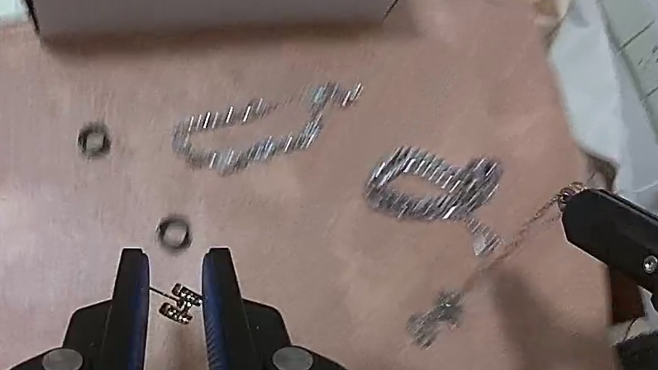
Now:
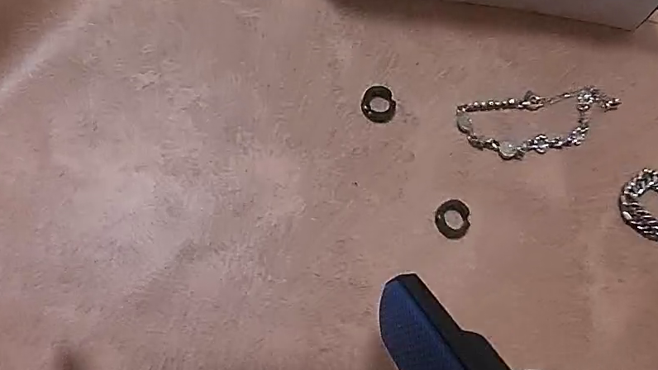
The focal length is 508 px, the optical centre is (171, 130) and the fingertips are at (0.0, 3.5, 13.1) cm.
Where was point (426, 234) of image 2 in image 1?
[152, 250]
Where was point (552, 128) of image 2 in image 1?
[279, 132]
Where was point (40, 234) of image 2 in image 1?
out of view
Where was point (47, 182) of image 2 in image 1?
out of view
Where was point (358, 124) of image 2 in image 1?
[79, 160]
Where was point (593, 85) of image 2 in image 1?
[329, 82]
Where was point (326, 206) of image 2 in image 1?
[57, 239]
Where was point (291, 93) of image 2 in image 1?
[18, 141]
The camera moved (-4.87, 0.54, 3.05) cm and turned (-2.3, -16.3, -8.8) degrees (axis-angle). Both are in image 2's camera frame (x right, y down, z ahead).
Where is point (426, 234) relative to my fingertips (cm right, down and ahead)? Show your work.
Match in image 1: (152, 250)
Lens distortion: too large to triangulate
Estimated depth ≈ 15.9 cm
Right of the camera ≈ 8.9 cm
Down from the camera ≈ 3.7 cm
Offset = (right, down, depth) − fingertips = (8.9, 3.7, 15.9) − (0.0, 3.5, 13.1) = (8.9, 0.2, 2.8) cm
Is that point where the fingertips would close? no
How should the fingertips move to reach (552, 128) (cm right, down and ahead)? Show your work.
Match in image 1: (279, 132)
Lens distortion: too large to triangulate
Estimated depth ≈ 16.6 cm
Right of the camera ≈ 15.7 cm
Down from the camera ≈ -0.1 cm
Offset = (right, down, depth) − fingertips = (15.7, -0.1, 16.6) − (0.0, 3.5, 13.1) = (15.7, -3.6, 3.5) cm
Is that point where the fingertips would close? no
